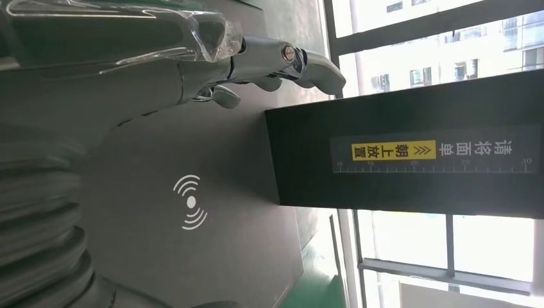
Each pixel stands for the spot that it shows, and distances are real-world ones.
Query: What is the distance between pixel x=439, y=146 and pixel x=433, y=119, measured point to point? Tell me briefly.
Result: Best guess: 1.2 inches.
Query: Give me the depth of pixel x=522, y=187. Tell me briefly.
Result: 10.2 inches, roughly.
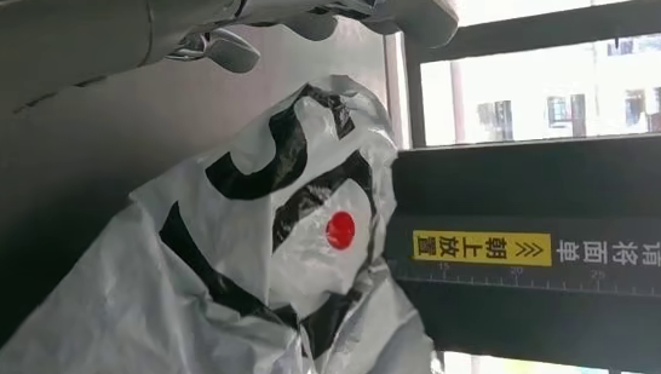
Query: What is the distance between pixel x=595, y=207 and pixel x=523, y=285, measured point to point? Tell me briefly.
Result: Best guess: 2.6 inches.
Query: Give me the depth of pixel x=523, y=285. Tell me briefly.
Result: 13.2 inches, roughly.
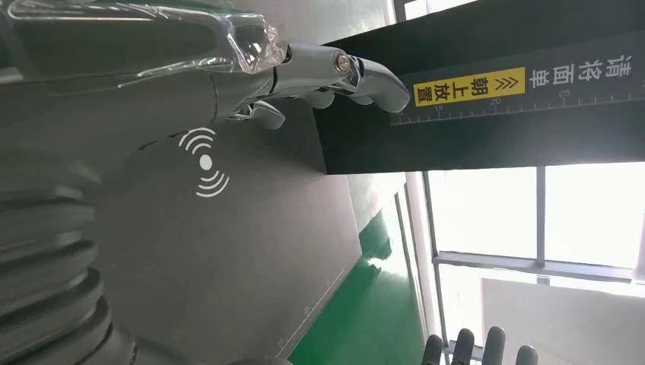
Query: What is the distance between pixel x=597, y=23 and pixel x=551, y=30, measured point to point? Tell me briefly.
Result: Best guess: 1.0 inches.
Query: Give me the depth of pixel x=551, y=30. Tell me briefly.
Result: 9.4 inches, roughly.
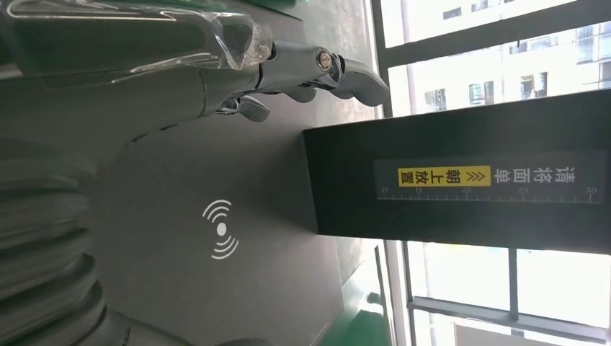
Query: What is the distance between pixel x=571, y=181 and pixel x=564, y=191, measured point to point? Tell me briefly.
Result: Best guess: 0.4 inches.
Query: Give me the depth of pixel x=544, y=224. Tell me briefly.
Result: 11.0 inches, roughly.
